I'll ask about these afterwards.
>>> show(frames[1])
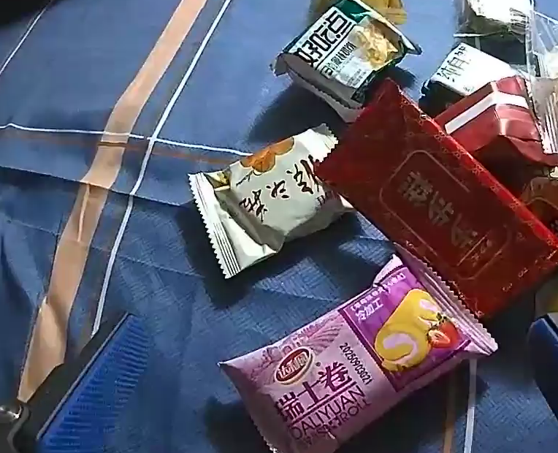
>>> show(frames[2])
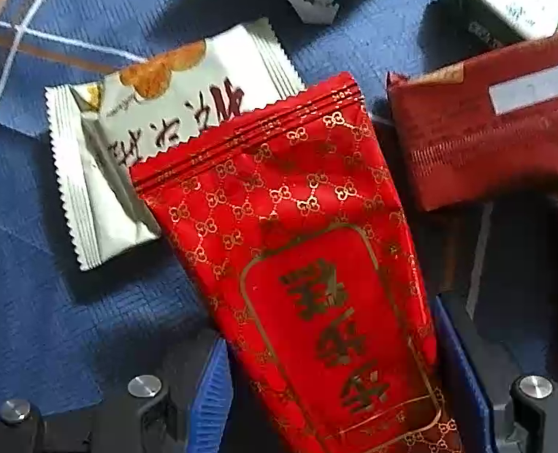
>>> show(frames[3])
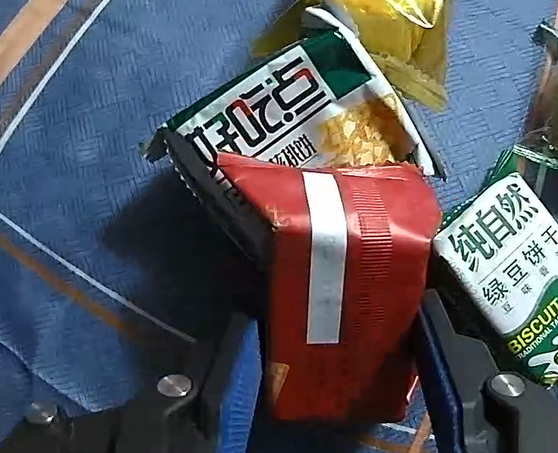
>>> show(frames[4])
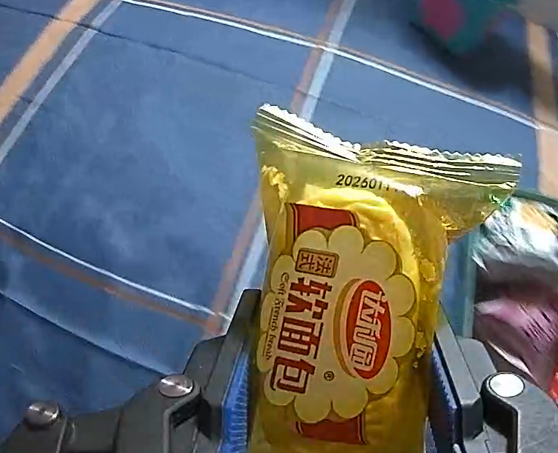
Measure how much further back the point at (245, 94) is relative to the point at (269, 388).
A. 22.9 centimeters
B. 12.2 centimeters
A.
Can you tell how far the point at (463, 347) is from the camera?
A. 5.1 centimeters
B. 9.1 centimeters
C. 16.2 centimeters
B.
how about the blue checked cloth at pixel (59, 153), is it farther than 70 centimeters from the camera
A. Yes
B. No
B.
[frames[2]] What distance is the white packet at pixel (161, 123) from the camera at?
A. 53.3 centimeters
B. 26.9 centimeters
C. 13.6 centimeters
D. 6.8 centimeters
C.
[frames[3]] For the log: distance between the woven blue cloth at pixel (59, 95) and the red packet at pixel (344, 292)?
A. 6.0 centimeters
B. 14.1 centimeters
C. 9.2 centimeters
B.
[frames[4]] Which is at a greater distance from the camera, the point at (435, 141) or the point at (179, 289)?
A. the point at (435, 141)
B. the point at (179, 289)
A.
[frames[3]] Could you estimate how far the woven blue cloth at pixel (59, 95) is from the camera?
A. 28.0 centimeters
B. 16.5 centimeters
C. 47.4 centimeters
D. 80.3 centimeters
B.
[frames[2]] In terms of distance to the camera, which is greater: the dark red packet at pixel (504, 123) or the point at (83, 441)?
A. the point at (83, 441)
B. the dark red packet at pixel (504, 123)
B.
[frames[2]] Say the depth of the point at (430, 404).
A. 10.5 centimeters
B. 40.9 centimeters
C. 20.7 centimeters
A.
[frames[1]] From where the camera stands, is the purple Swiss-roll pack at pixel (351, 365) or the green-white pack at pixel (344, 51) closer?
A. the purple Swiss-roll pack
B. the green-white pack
A.
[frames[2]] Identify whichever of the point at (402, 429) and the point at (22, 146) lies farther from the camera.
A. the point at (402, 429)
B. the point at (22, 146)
B.
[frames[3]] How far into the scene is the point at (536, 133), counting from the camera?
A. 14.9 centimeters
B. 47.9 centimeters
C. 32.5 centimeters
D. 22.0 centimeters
A.
